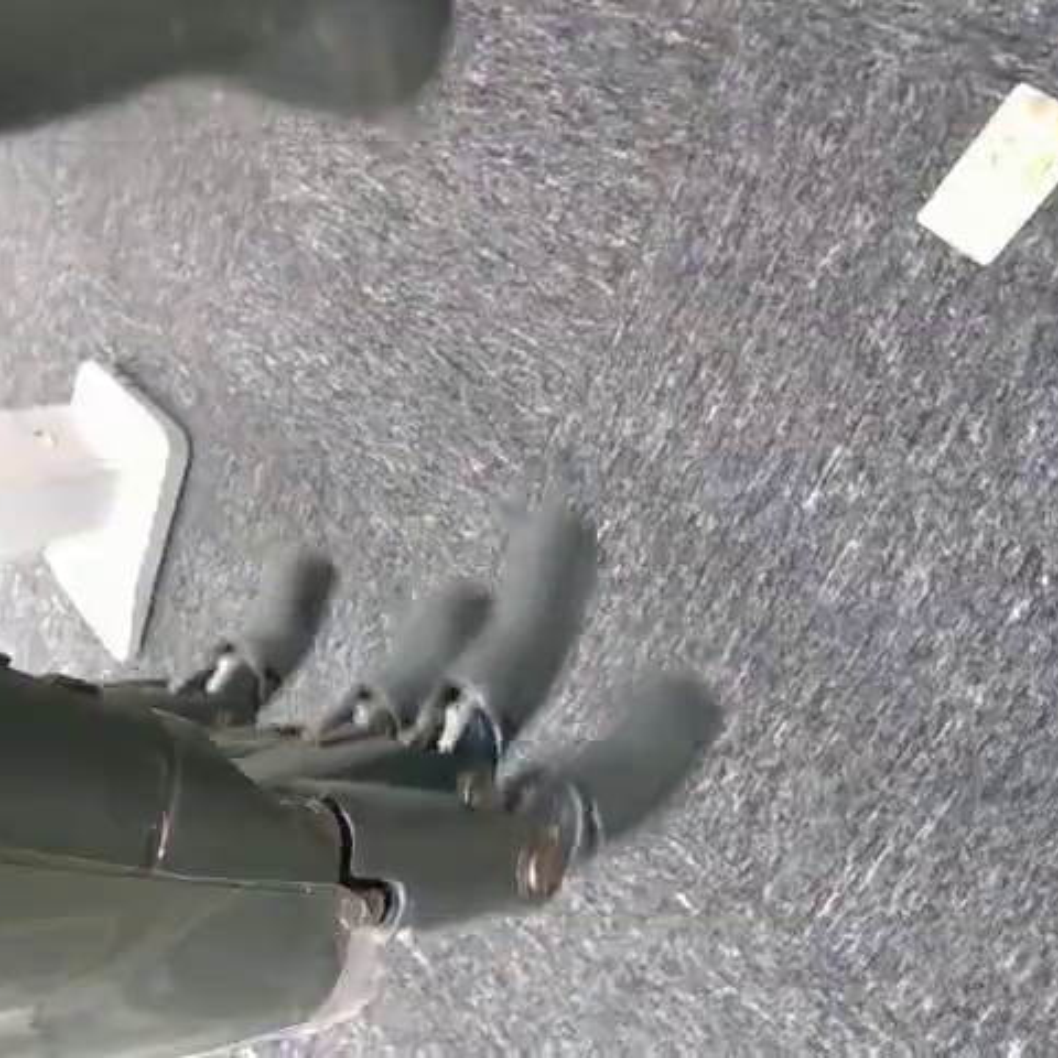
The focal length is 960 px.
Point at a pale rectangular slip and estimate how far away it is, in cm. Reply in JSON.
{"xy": [1008, 173], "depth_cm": 55.0}
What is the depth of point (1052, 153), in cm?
53.5
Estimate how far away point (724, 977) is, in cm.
68.2
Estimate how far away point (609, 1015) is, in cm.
74.6
